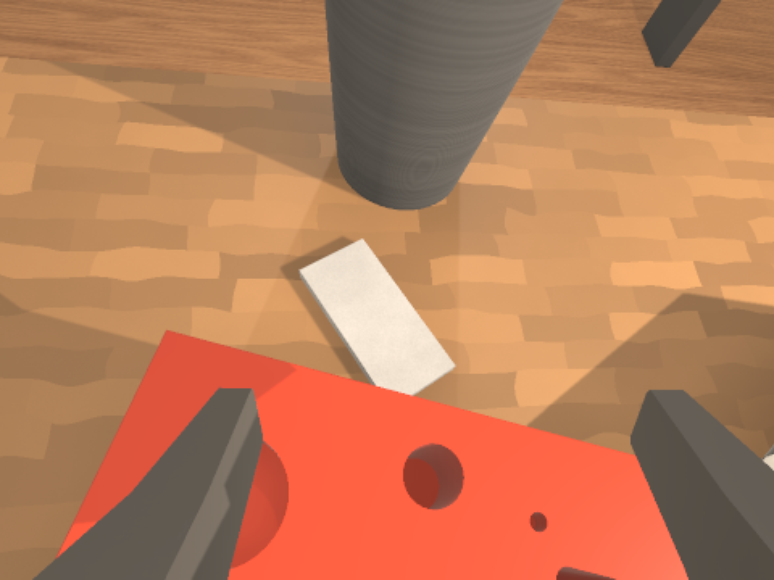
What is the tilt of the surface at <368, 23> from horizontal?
85°

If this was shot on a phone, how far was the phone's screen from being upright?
63°

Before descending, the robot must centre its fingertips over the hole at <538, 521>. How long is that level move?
0.039 m

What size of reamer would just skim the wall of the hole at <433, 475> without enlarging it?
0.017 m

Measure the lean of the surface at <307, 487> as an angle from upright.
90°

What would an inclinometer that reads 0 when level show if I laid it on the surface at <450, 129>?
84°

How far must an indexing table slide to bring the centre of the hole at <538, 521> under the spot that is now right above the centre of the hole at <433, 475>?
0.031 m

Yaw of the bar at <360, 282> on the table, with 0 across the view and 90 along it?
56°

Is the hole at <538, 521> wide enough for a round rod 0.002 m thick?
yes

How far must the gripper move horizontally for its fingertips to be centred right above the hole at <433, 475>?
0.010 m

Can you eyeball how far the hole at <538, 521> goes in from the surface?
0.008 m

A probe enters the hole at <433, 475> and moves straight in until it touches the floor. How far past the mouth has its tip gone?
0.030 m

